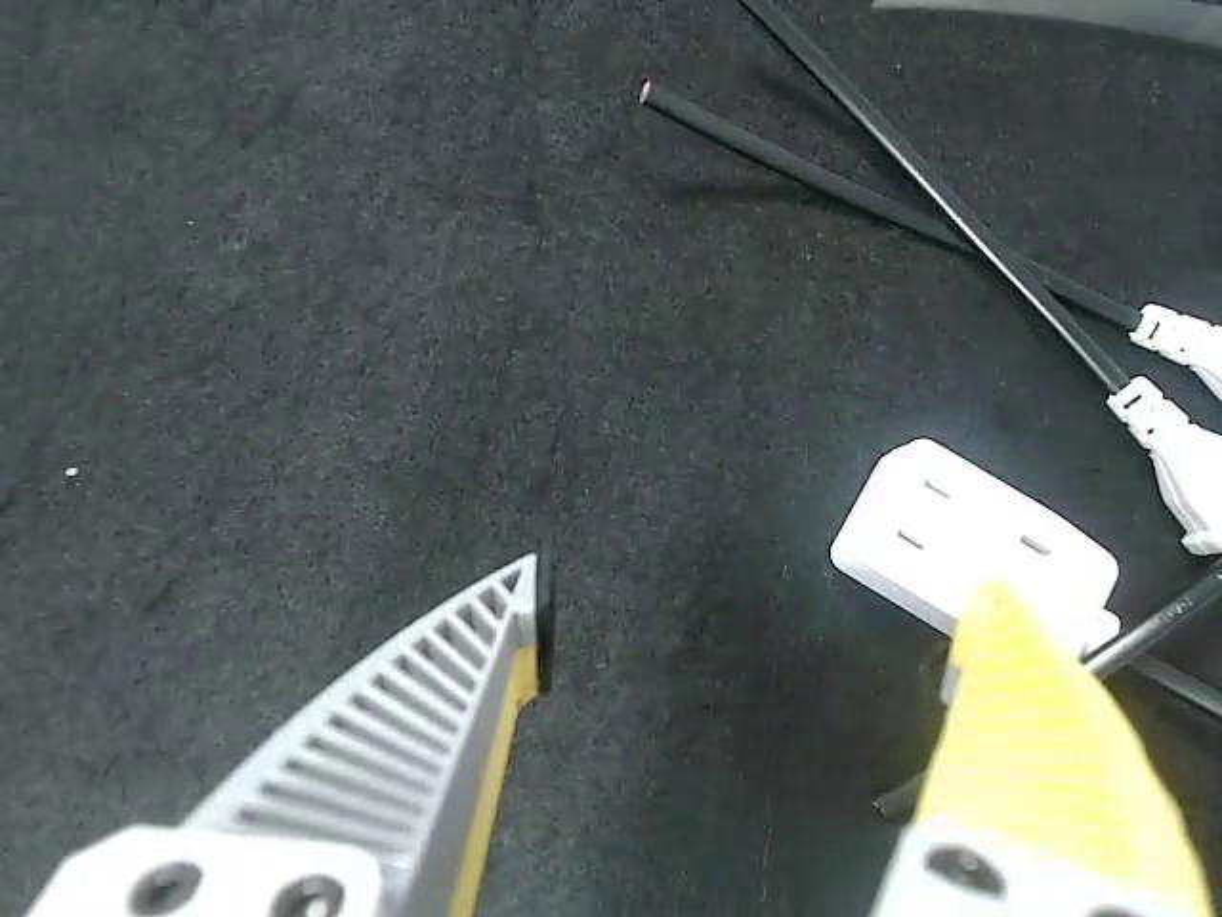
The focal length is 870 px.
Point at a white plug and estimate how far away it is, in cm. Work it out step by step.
Location: (1186, 339)
Opposite edges: (1176, 361), (1203, 320)
Size in pixels = √((1203 − 1176)² + (361 − 320)²) = 49 px
Actual size ≈ 1.1 cm
Depth = focal length × actual size / size in pixels = 870 × 1.1 / 49 = 19.5 cm
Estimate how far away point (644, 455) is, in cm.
19.4
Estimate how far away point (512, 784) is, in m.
0.178
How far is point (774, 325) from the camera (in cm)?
20.1
